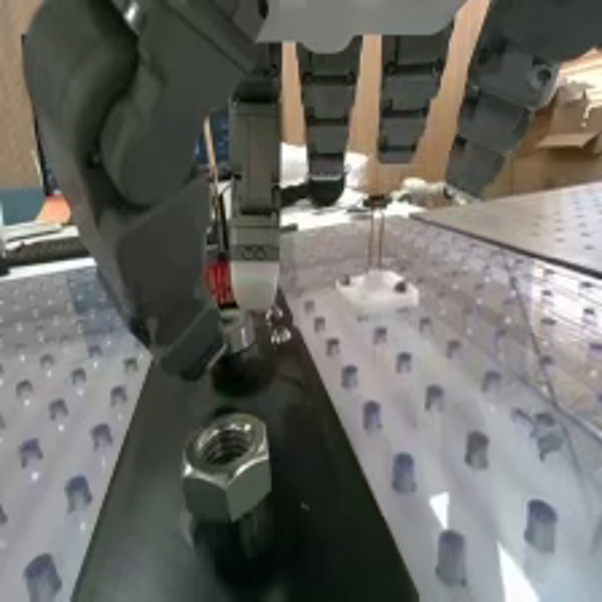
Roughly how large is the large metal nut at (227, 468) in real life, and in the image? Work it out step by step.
Physical size ~ 1.8 cm
Edges: (184, 468), (270, 468)
Size in the image = 270 - 184 = 86 px
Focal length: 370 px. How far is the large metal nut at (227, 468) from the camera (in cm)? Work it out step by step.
Distance = focal length * physical size / size in the image = 370 * 1.8 / 86 = 7.7 cm
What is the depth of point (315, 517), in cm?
8.7
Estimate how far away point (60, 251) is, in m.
0.806
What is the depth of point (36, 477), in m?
0.122
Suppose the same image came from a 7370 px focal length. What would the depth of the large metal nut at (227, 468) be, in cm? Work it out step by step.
Distance = focal length * physical size / size in the image = 7370 * 1.8 / 86 = 154.3 cm
